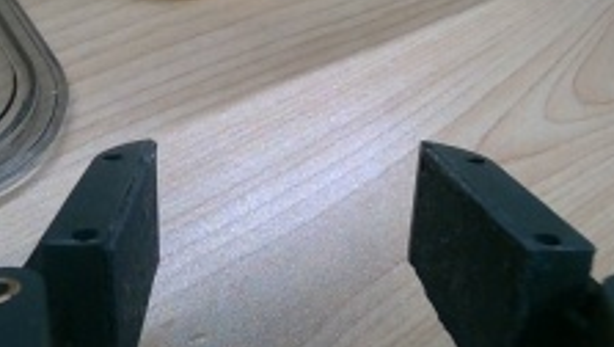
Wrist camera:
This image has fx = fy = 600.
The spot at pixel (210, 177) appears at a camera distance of 140 millimetres.
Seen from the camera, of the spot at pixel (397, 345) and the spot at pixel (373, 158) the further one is the spot at pixel (373, 158).
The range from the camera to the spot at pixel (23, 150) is 133 millimetres.
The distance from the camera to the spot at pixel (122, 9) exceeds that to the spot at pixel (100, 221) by 95 millimetres.
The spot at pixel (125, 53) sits 158 millimetres from the camera.
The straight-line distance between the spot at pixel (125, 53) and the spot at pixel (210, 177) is 47 millimetres.
